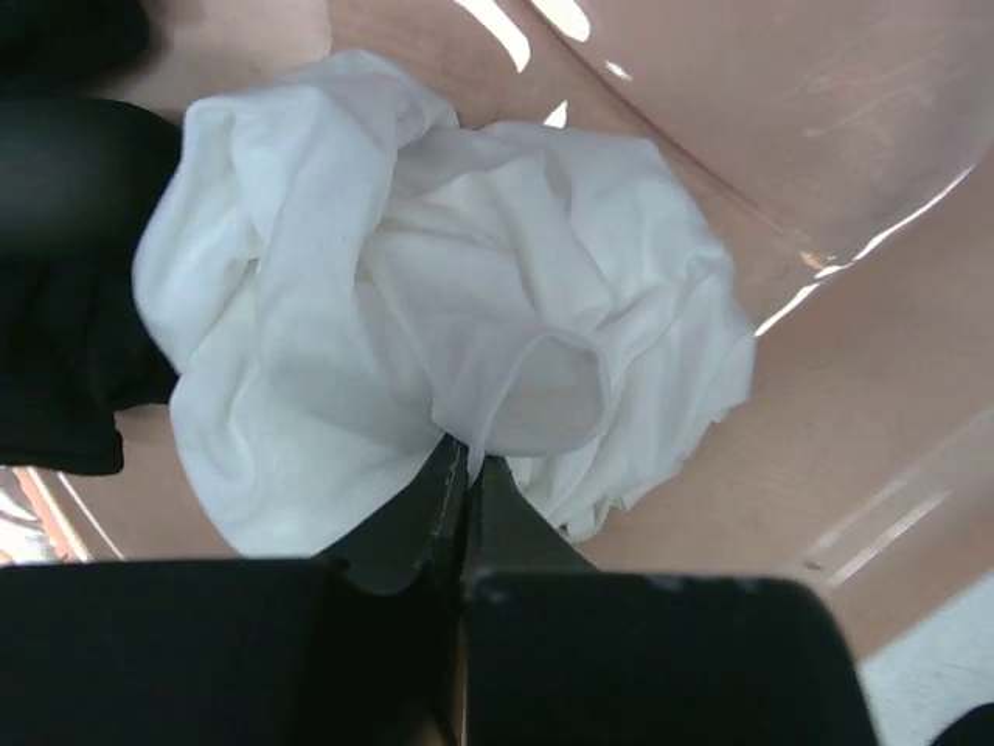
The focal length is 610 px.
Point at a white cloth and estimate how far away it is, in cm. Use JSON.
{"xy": [370, 275], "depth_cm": 14.0}
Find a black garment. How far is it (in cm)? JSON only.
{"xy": [87, 163], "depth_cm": 13.9}
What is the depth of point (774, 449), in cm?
25.0
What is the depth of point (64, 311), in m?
0.16
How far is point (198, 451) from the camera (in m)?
0.15
